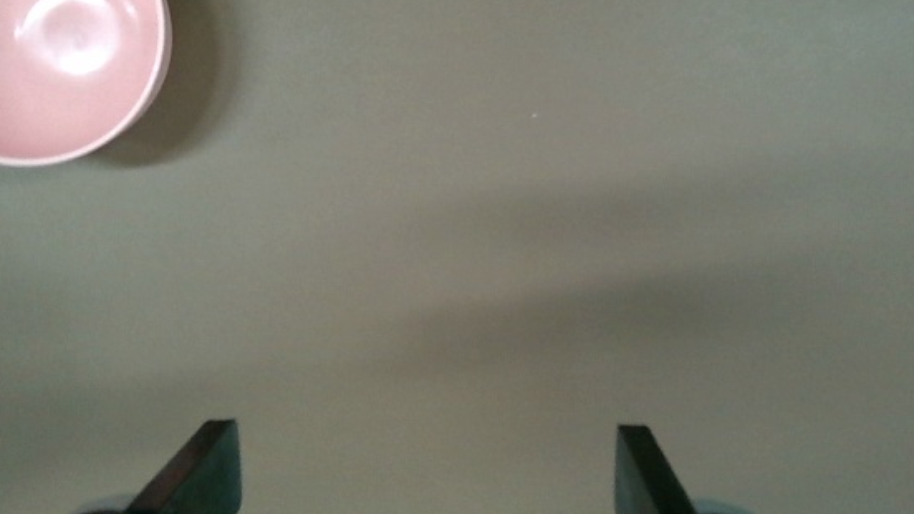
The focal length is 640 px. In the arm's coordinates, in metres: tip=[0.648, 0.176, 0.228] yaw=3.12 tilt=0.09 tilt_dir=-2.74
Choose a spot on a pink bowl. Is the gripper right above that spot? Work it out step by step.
Pink bowl: at (53, 5)
Where the gripper would land: (425, 275)
Gap right in the image ~ -0.198 m
Gap up in the image ~ 0.157 m
Image right, in the arm's axes = (cos(yaw), sin(yaw)) = (cos(3.12), sin(3.12)) = (-1.000, 0.022)
Image up, in the arm's axes = (-sin(yaw), cos(yaw)) = (-0.022, -1.000)
Move = gap right * image right + gap up * image up = -0.198 * (-1.000, 0.022) + 0.157 * (-0.022, -1.000) = (0.195, -0.161) m
Goal = tip + move = (0.648, 0.176) + (0.195, -0.161) = (0.843, 0.015) m
Distance to move = sqrt(0.195**2 + (-0.161)**2) = 0.253 m
Lined up (within 0.02 m)? 0.253 >= 0.02, so no
